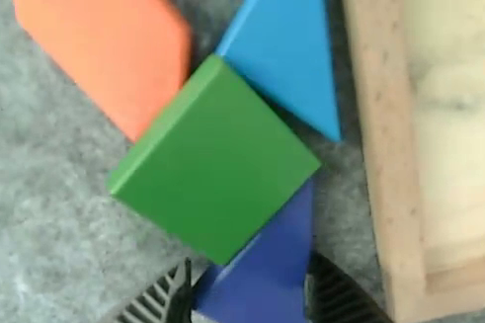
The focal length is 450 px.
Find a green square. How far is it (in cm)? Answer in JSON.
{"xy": [215, 174], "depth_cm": 9.6}
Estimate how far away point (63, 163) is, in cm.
10.4
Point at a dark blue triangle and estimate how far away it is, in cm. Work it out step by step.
Position in the image: (264, 286)
Edge pixels: (210, 270), (305, 273)
Apparent size = sqrt((305 - 210)**2 + (273 - 270)**2) = 95 px
Real size ~ 2.5 cm
Depth = focal length * real size / apparent size = 450 * 2.5 / 95 = 11.8 cm
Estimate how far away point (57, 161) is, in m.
0.104
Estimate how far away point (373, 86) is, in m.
0.094
